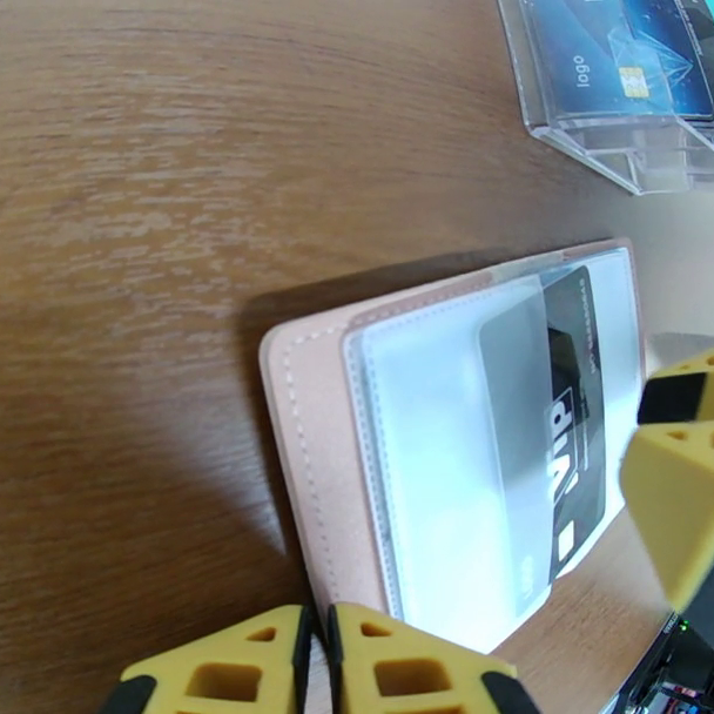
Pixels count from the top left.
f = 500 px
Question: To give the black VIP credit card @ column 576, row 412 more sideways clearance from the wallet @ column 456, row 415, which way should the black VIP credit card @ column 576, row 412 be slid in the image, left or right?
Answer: right

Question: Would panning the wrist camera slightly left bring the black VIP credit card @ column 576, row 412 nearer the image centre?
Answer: no

